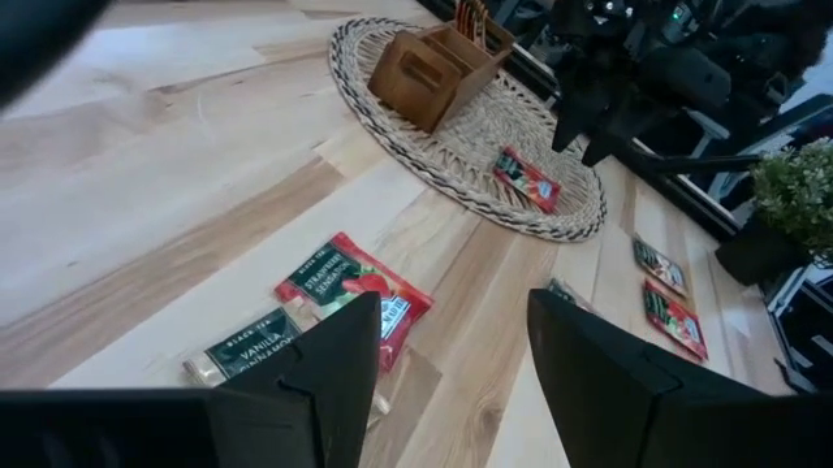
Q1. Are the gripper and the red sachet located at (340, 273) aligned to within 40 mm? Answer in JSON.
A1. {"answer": false}

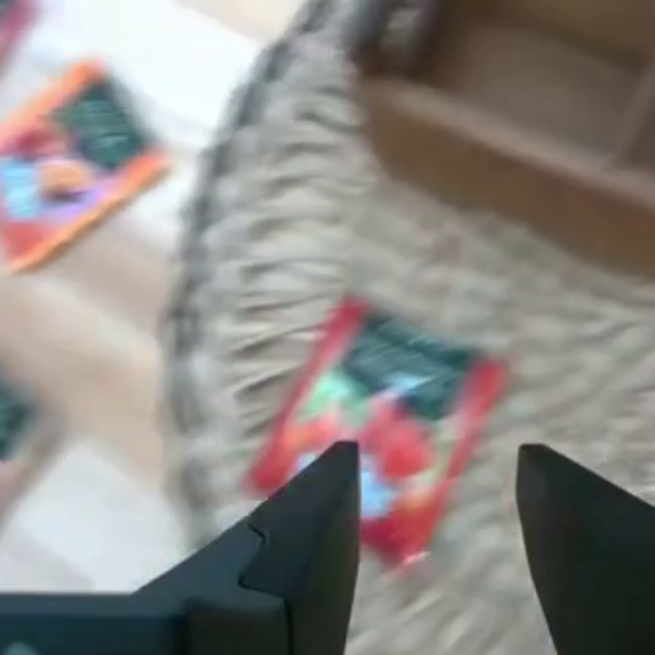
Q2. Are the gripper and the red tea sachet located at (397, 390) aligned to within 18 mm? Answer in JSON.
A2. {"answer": false}

